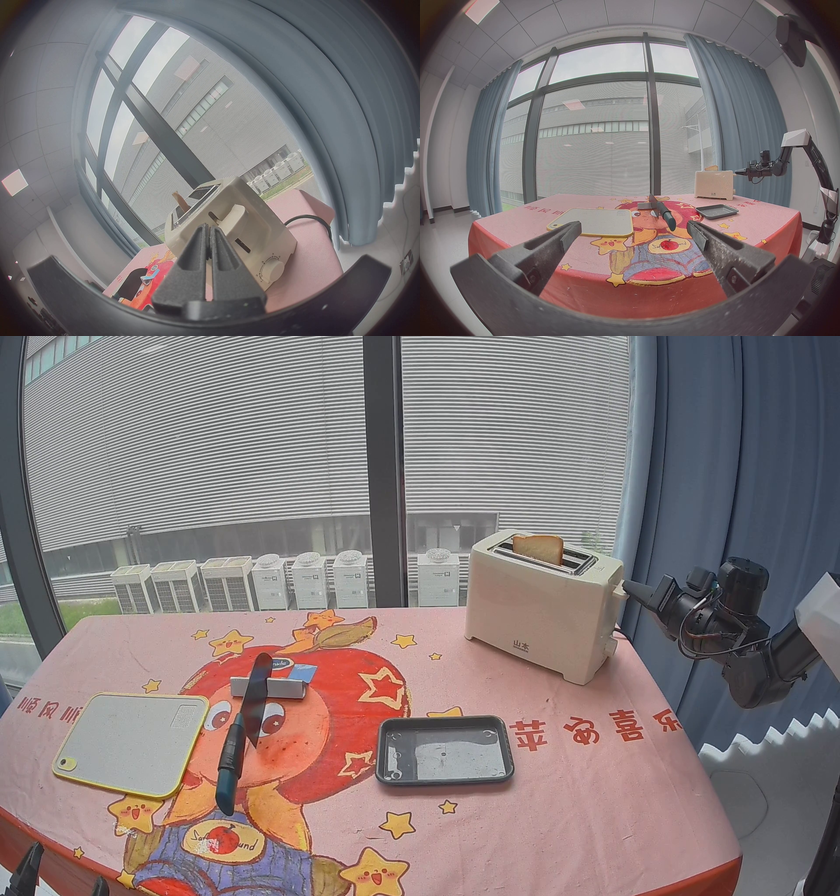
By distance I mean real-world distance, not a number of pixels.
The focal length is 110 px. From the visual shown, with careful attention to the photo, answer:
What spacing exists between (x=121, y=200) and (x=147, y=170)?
1.015 m

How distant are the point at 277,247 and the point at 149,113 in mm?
846

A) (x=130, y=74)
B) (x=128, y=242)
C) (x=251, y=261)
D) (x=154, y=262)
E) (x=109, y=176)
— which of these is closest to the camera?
(x=251, y=261)

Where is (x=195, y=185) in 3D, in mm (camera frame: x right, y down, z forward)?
(-85, 101, 666)

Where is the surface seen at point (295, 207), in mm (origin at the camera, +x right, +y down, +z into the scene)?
(183, 84, 201)

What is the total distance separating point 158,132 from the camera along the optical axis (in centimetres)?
63.1

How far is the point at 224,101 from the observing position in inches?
19.27

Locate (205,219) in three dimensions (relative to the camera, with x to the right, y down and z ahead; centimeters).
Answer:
(-0.5, 5.2, 11.0)

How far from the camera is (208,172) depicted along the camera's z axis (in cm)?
69.2

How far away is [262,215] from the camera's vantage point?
124mm

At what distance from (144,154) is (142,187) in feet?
1.265

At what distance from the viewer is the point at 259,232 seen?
12.0 cm

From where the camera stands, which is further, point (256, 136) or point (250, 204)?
point (256, 136)

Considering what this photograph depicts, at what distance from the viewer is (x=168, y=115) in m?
0.622

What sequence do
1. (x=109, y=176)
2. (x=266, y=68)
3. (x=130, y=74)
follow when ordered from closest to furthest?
1. (x=266, y=68)
2. (x=130, y=74)
3. (x=109, y=176)

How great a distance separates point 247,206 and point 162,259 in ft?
1.749

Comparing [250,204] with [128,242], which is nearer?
[250,204]

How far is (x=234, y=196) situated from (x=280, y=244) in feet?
0.324

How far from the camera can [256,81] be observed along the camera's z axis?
300 millimetres

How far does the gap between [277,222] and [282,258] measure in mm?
57

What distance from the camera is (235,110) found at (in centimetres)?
48.9

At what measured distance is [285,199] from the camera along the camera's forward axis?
0.803ft
